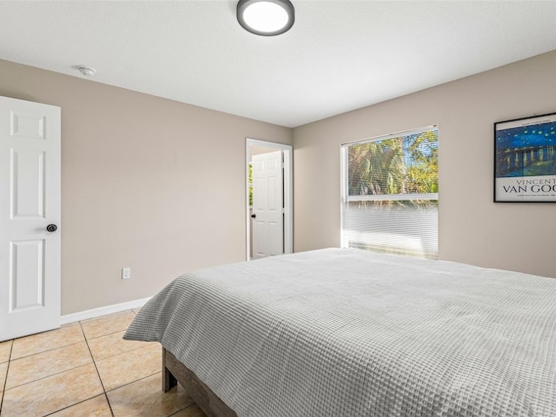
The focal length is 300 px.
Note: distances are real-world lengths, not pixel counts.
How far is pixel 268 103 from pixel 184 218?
174 cm

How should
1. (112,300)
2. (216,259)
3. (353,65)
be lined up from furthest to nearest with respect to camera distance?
(216,259), (112,300), (353,65)

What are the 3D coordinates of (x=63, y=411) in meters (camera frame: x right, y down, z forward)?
(-1.18, 1.12, 1.71)

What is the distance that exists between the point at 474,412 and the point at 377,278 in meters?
1.03

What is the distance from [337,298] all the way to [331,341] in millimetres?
387

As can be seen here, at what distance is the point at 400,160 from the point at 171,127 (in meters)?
2.73

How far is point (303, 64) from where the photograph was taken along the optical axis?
8.68 ft

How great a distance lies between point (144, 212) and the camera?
11.3 ft

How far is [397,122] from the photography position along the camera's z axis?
342cm

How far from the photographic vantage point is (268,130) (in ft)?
15.0

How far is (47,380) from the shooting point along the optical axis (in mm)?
2014

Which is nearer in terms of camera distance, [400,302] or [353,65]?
[400,302]

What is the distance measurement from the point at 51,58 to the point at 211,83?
1323 mm

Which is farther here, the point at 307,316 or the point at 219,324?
the point at 219,324

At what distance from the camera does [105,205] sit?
126 inches

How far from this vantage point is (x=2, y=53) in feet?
8.43

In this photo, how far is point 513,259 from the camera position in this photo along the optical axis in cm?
257

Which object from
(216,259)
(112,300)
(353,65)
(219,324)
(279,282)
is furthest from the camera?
(216,259)

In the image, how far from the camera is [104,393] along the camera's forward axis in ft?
6.10

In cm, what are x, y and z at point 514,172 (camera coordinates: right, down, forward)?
(207, -31, 254)

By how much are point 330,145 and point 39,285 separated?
357 centimetres

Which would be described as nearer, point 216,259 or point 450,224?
point 450,224

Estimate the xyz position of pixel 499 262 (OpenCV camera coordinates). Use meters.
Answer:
(2.03, 0.50, 2.65)
